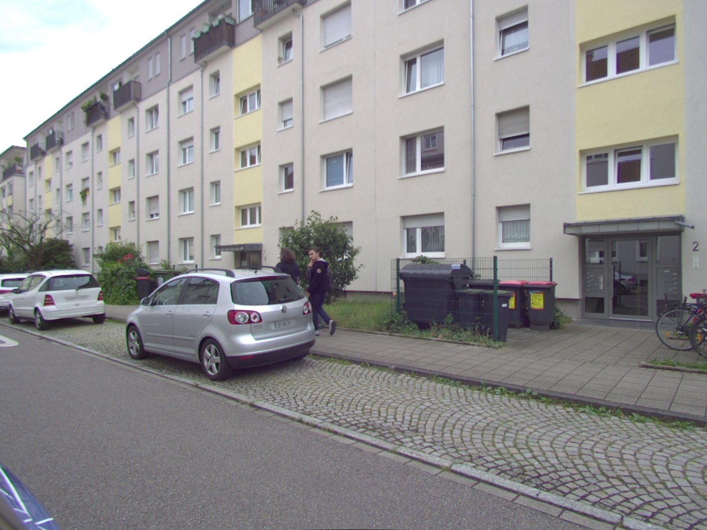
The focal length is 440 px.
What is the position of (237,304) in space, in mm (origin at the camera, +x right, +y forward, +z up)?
(-1633, 6195, -546)

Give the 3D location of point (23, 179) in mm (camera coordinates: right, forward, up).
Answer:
(-38143, 51317, 9595)

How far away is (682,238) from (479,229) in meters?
5.11

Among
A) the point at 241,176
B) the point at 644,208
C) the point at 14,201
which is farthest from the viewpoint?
the point at 14,201

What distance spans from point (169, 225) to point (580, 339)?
23.7 m

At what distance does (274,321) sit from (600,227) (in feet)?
26.4

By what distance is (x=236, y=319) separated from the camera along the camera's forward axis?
616cm

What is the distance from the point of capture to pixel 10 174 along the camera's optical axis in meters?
52.5

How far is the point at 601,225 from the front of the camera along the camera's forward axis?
33.4 ft

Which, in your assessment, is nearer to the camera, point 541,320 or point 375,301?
point 541,320

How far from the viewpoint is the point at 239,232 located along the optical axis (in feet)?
70.6

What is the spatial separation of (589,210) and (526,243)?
1.88 m

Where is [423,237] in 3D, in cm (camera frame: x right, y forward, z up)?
(243, 1514, 91)

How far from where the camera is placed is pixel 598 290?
11.4 meters

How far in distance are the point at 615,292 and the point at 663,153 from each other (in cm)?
435

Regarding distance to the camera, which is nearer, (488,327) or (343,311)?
(488,327)

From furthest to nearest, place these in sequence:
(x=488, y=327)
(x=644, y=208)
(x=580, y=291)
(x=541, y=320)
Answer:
1. (x=580, y=291)
2. (x=644, y=208)
3. (x=541, y=320)
4. (x=488, y=327)

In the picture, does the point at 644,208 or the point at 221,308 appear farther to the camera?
the point at 644,208

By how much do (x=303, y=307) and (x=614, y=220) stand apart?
24.8 feet

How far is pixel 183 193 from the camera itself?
1010 inches

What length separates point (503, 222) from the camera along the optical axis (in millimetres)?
13013

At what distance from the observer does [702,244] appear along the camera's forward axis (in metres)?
9.75

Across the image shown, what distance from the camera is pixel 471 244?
13401mm
